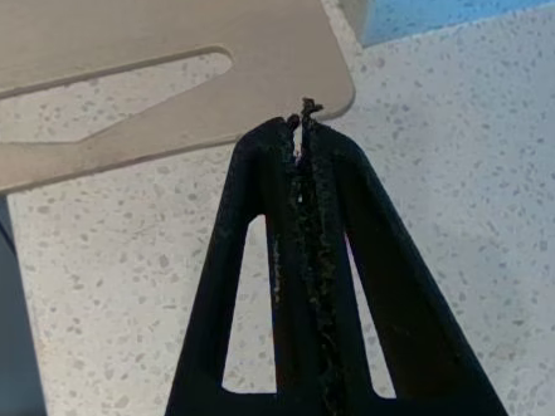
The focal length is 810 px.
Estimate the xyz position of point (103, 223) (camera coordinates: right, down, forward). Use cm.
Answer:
(-7.2, 0.6, 33.0)

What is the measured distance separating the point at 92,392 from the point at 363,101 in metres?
0.171

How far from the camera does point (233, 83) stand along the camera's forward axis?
36.0cm

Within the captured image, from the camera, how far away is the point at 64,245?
12.77 inches

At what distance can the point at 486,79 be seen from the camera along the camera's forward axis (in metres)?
0.375

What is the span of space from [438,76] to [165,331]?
17.0cm

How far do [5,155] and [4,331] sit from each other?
341 millimetres

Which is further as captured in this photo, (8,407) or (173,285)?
(8,407)

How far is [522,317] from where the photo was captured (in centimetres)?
32.9

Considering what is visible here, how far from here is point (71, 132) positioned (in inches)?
13.69

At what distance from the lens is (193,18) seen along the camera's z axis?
14.69 inches

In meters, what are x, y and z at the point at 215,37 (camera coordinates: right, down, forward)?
(-0.029, -0.079, 0.370)

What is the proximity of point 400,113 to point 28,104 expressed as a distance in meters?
0.165

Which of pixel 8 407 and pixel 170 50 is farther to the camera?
pixel 8 407

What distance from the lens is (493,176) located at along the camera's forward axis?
355 millimetres

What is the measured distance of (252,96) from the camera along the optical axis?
0.358 metres

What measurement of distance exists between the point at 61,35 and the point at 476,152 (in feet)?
0.635

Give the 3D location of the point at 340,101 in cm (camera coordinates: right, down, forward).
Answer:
(2.7, -4.7, 35.8)

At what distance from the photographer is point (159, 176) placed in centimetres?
34.2

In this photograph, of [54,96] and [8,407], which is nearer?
[54,96]

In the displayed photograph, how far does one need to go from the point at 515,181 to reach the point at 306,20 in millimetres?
118
